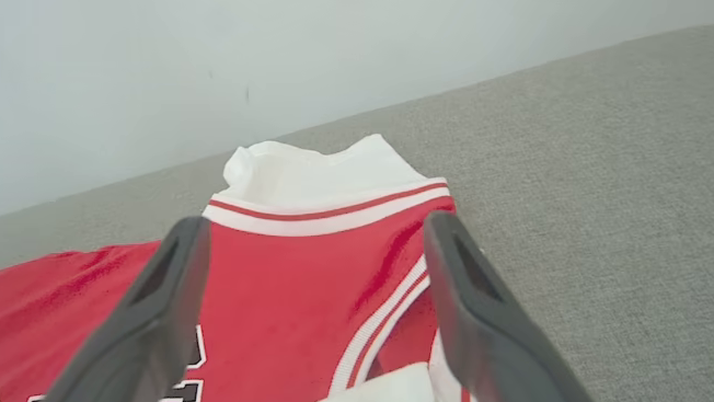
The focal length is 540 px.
Which of these is closer to the viewer: pixel (x=467, y=175) or pixel (x=369, y=96)? pixel (x=467, y=175)
Let me check the distance from pixel (x=467, y=175) to pixel (x=709, y=298). 0.149 m
For this image, is pixel (x=529, y=243) less than 0.2 m away from the camera? Return a boolean. false
Range to pixel (x=499, y=144)? 0.358 m
how far pixel (x=529, y=243) from pixel (x=369, y=96) 0.399 m
Identify whichever of pixel (x=709, y=298) and pixel (x=80, y=214) lies farther from the camera. pixel (x=80, y=214)
